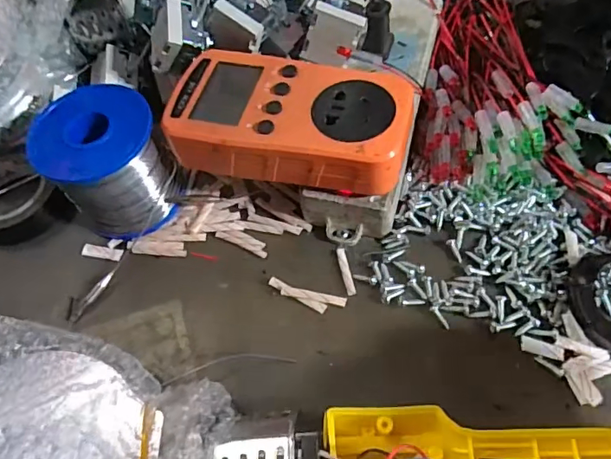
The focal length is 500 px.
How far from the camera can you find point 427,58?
318mm

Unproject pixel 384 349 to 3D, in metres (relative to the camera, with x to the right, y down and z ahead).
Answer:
(0.041, 0.062, 0.258)

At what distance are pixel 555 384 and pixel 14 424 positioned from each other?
9.80 inches

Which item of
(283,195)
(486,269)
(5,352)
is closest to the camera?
(5,352)

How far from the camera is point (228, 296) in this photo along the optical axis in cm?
28.0

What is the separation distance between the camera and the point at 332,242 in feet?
0.95

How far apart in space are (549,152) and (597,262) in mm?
72

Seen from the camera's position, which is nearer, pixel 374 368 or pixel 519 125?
pixel 374 368

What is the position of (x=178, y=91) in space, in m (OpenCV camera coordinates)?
(-0.070, -0.077, 0.275)

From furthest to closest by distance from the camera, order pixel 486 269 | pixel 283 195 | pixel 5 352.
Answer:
1. pixel 283 195
2. pixel 486 269
3. pixel 5 352

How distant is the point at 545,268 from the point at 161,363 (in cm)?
21.2

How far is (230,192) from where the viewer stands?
31.0cm

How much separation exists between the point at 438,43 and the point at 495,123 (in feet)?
0.25

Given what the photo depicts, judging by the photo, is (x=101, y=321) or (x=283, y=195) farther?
(x=283, y=195)

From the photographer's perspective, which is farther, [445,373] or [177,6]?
[177,6]

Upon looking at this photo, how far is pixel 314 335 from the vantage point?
0.27 m

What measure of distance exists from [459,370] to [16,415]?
208 millimetres

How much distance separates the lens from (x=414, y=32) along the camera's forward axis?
0.33 metres

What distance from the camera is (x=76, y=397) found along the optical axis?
0.730ft

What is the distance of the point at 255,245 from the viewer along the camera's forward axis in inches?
11.50

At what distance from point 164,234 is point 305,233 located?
0.09 metres

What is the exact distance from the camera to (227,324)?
0.891 ft

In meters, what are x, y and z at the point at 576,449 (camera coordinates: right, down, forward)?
(0.111, 0.090, 0.204)
